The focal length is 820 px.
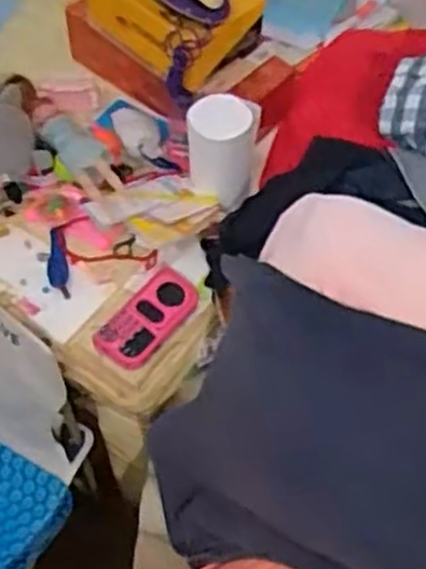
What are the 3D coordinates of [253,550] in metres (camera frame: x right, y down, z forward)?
(0.045, 0.293, 0.896)

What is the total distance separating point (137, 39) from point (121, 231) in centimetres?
29.2

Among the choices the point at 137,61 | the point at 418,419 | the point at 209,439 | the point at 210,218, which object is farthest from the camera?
the point at 137,61

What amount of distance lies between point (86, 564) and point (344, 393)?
0.684m

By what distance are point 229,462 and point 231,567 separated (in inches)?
4.50

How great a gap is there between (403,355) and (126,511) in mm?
702

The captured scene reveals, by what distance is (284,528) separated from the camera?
2.920 ft

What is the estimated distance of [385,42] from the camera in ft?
3.958

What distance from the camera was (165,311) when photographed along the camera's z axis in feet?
3.252

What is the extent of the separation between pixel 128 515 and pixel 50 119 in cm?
64.4

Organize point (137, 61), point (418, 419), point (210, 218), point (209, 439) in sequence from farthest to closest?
point (137, 61), point (210, 218), point (209, 439), point (418, 419)

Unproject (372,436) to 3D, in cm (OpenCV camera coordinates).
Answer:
(16.4, 15.6, 83.5)

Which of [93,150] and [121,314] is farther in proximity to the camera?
[93,150]

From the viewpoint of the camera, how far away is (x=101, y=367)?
97.3cm

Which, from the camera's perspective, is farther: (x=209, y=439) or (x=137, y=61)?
(x=137, y=61)

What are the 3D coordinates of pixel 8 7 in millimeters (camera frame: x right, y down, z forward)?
(-371, -501, 1504)

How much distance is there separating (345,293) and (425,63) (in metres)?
0.371

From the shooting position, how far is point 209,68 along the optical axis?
109.6 centimetres

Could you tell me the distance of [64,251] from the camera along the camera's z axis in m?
1.078

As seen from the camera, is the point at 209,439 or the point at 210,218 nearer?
the point at 209,439

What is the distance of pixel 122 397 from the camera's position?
959 millimetres

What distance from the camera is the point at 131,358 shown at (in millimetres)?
962

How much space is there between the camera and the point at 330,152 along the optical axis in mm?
1162
